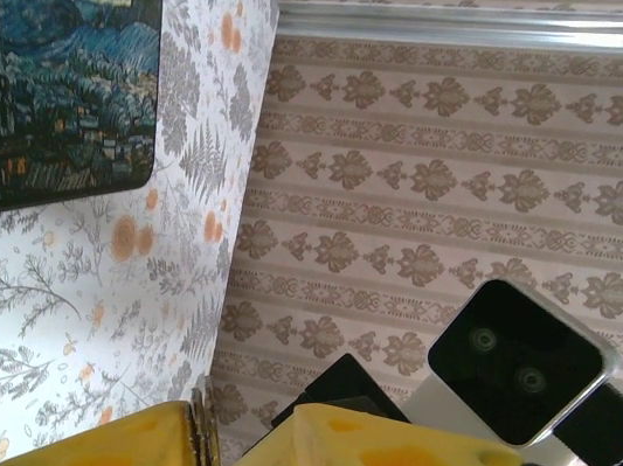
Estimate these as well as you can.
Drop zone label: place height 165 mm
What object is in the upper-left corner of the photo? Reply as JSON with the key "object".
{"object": "Starry Night-style picture"}
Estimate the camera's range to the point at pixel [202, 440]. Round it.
The point at pixel [202, 440] sits about 0.08m away.
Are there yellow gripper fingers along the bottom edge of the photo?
Yes, there are
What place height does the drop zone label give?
165 mm
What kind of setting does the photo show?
Indoors, with patterned wallpaper
